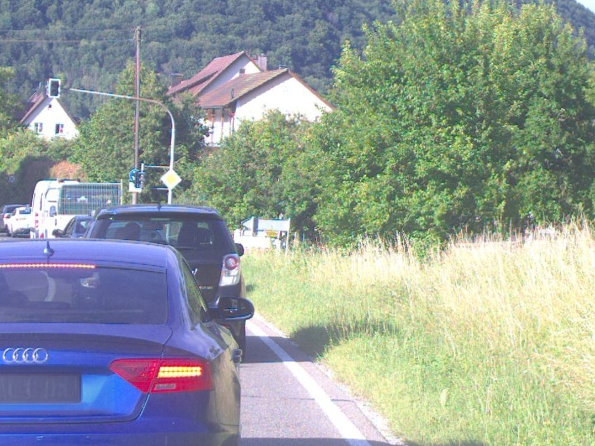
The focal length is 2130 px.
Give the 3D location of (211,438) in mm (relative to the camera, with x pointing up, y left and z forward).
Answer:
(-900, 362, 8948)

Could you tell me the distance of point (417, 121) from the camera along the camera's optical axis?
1892 inches

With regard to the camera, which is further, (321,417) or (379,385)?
(379,385)

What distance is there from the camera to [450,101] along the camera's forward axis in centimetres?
4715

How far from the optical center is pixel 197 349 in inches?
355

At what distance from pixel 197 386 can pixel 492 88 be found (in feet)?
126

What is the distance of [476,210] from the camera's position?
50.6 m

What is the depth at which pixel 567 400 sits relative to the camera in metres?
15.9

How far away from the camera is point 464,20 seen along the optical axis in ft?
157

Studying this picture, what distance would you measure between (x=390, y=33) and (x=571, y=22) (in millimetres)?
13008

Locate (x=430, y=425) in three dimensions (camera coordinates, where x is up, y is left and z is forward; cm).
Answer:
(-138, -91, 1458)

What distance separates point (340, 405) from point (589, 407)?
2093 mm

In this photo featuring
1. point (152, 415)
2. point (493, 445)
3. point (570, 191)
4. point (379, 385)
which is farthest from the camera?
point (570, 191)

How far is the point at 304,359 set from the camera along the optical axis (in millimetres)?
22012

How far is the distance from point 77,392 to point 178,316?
1.76 feet

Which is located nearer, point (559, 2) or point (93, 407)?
point (93, 407)

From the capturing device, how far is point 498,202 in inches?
1864

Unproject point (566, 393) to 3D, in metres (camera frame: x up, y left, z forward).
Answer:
(-1.30, -2.06, 16.39)

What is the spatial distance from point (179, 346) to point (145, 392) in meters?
0.44

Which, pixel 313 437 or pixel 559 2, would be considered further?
pixel 559 2

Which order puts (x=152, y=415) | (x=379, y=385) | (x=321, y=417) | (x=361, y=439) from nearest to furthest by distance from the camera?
(x=152, y=415) < (x=361, y=439) < (x=321, y=417) < (x=379, y=385)

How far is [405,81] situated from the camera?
160ft

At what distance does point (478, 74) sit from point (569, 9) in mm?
16052
